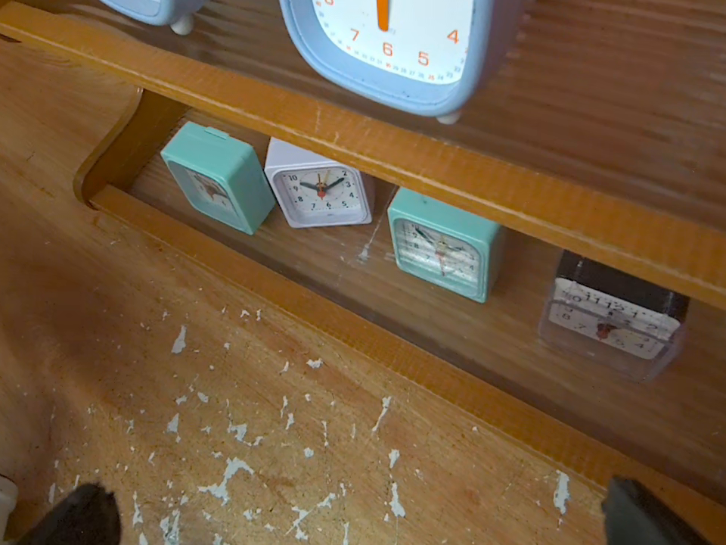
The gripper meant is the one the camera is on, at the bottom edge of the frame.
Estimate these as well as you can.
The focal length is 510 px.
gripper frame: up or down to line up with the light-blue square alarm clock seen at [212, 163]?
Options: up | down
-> down
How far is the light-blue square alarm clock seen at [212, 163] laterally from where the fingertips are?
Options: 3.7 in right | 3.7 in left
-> 3.7 in left
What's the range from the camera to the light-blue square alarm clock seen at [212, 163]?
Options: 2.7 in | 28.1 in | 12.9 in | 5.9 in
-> 12.9 in
